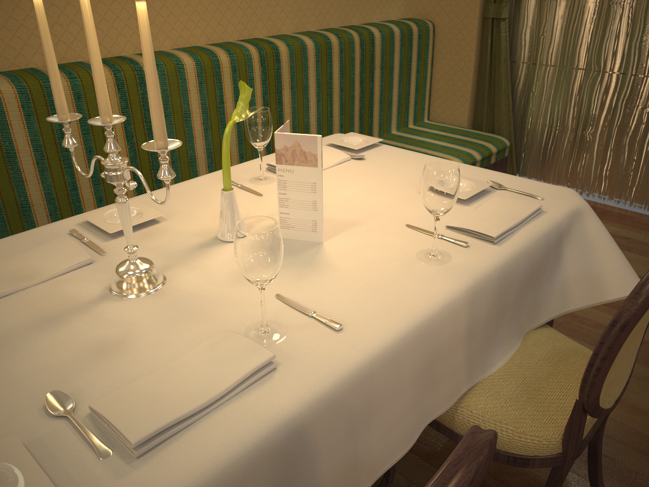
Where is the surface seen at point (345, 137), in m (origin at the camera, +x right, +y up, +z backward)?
(0.08, 0.41, -2.15)

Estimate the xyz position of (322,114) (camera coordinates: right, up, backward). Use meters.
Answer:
(-0.01, 0.73, -3.18)

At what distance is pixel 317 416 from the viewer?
927mm

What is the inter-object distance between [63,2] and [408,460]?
210 cm

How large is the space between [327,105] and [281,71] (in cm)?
42

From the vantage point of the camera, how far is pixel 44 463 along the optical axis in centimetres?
80

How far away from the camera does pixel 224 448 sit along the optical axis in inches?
32.4

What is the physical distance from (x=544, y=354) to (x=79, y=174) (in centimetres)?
183

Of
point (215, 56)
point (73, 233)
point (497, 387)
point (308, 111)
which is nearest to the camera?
point (497, 387)

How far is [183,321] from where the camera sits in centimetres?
111

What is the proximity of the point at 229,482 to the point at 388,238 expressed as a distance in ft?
2.53

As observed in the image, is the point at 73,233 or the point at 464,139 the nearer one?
the point at 73,233

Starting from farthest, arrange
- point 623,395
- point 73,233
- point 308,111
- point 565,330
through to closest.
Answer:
point 308,111
point 565,330
point 623,395
point 73,233

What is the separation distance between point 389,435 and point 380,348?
0.19 meters

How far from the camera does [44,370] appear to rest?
98 cm

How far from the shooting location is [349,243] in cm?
140

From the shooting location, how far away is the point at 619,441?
1.80 meters

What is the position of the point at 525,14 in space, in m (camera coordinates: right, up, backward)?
(1.25, 1.43, -3.50)

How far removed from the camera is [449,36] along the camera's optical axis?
12.2ft

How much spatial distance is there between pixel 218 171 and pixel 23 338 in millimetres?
943

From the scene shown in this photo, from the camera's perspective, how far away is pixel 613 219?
3308 mm

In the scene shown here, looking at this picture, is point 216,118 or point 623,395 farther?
point 216,118

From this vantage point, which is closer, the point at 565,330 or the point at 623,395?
the point at 623,395
